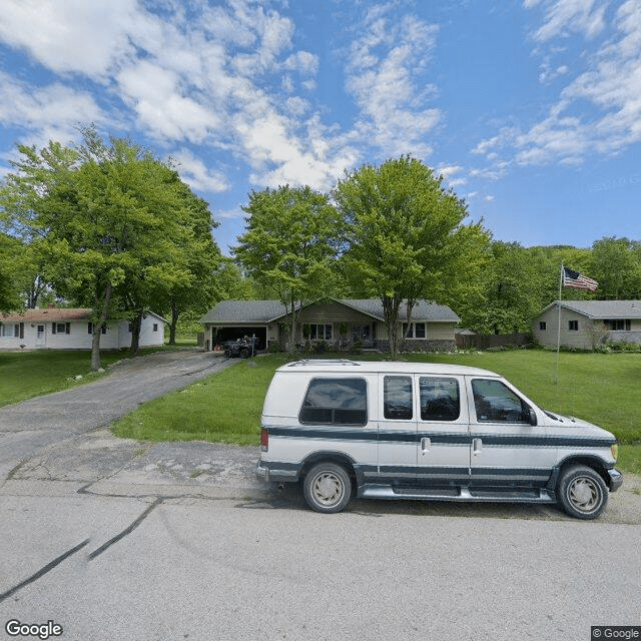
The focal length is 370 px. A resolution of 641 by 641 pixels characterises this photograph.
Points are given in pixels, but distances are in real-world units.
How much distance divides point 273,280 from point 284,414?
744 inches

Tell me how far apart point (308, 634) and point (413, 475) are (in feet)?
9.25

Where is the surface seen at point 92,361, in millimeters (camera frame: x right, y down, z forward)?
(-13000, 2314, 21375)

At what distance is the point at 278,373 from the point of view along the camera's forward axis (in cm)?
591

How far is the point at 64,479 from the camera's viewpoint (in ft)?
21.2

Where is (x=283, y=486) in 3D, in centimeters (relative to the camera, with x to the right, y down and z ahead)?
(-57, 258, 584)

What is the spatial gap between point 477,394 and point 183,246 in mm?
25861

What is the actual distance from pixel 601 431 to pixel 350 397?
12.1 ft

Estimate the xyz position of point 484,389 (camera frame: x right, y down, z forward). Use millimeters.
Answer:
(2452, 1027, 5609)

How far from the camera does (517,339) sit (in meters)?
39.2

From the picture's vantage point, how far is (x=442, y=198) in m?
21.2

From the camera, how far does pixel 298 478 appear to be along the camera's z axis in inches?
217

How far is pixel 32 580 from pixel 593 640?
5113 millimetres

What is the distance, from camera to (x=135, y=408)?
1241cm

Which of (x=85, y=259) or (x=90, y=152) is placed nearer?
(x=85, y=259)

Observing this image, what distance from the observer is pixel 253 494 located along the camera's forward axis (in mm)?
5930

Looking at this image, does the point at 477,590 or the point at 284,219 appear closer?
the point at 477,590

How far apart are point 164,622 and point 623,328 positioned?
42.9 m

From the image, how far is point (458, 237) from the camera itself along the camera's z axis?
20.7 meters

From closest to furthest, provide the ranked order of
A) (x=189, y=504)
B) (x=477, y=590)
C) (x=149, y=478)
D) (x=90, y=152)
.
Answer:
(x=477, y=590) → (x=189, y=504) → (x=149, y=478) → (x=90, y=152)

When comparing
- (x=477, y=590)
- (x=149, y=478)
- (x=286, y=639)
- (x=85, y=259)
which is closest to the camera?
(x=286, y=639)

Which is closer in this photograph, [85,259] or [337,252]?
[85,259]

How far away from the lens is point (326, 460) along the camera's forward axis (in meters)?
5.54
